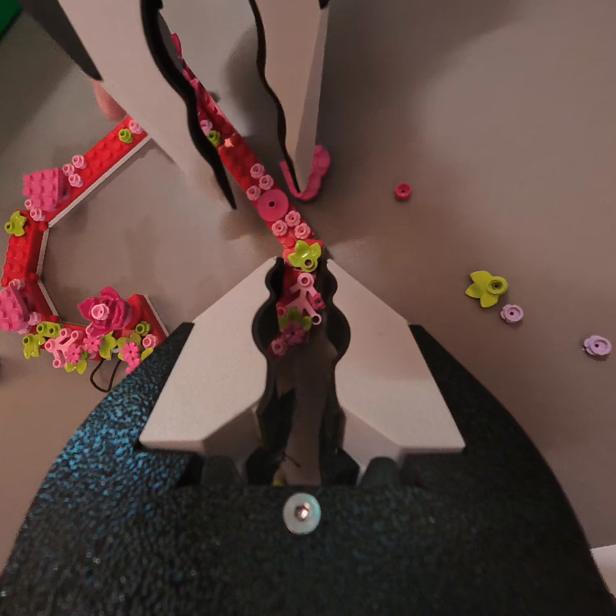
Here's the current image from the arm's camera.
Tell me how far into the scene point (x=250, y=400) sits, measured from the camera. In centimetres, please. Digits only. 7.2
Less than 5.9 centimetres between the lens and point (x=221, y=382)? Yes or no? No.
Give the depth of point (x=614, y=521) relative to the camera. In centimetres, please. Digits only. 12.6
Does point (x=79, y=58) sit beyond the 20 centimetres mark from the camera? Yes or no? No.
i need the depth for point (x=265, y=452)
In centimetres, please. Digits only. 15.3
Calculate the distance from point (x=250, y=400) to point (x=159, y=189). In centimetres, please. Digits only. 15.6
